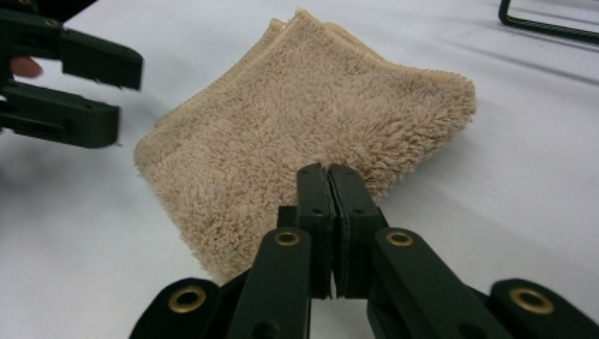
Operator: Camera-to-folded beige towel at (304, 119) range? Round it.
Robot: 0.15 m
Operator: How far is it from the folded beige towel at (304, 119) over to the spot at pixel (58, 286)? Round it.
Robot: 0.15 m
Operator: How far does the spot at pixel (338, 151) lie from the point of view of this shot? Round it.
Robot: 0.13 m
Operator: Given the spot at pixel (516, 149) and the spot at pixel (58, 286), return the one farther from the camera.
Robot: The spot at pixel (58, 286)
